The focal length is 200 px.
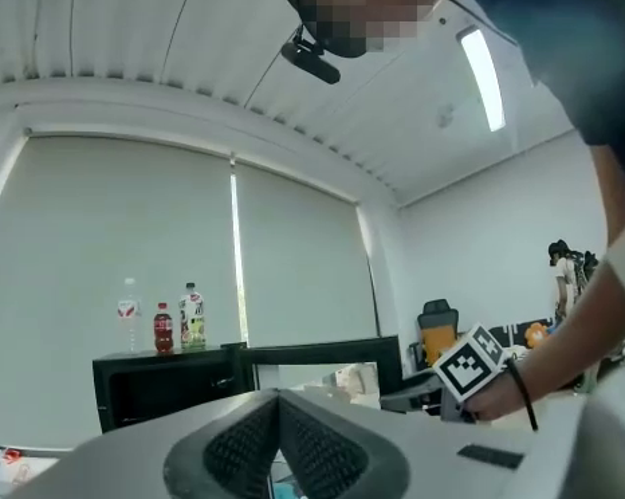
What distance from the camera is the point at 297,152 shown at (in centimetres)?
205.3

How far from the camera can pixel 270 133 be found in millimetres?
1826

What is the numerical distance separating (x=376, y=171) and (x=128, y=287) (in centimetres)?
302.6

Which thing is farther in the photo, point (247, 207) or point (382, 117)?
point (382, 117)

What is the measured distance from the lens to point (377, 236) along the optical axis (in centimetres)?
262.1

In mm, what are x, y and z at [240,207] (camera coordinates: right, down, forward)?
(-564, -356, 1584)

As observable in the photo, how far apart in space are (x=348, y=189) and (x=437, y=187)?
4.883 ft

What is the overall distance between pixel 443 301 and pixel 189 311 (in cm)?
286.5

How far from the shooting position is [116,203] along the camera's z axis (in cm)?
94.6

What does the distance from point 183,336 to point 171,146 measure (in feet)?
5.183

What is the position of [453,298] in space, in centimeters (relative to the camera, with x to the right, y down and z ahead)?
(197.9, 58.8, 257.3)

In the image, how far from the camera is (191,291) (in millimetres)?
598

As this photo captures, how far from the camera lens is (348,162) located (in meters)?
2.579

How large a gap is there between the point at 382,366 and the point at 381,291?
89.49 inches

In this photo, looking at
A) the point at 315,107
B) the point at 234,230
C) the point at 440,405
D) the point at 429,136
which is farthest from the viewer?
the point at 429,136

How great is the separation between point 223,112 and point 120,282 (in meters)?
1.562

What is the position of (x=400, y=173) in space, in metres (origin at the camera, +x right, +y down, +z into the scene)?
(1.278, -1.112, 2.933)

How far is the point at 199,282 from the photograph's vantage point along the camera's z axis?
45.18 inches

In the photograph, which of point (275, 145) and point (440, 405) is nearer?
point (440, 405)

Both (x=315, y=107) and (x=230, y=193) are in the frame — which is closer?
(x=230, y=193)

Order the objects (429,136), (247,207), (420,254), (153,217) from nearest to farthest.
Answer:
(153,217), (247,207), (429,136), (420,254)

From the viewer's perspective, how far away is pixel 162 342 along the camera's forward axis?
1.598 feet

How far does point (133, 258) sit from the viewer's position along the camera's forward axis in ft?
3.027
